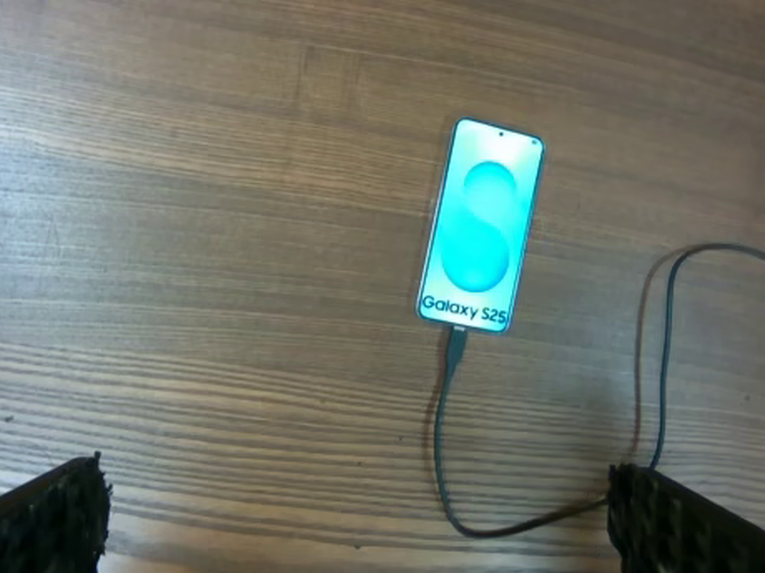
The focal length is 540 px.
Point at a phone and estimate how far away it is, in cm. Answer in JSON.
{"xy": [484, 213], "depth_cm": 38.9}
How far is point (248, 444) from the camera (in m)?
0.371
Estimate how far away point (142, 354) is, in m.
0.355
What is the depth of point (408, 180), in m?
0.384
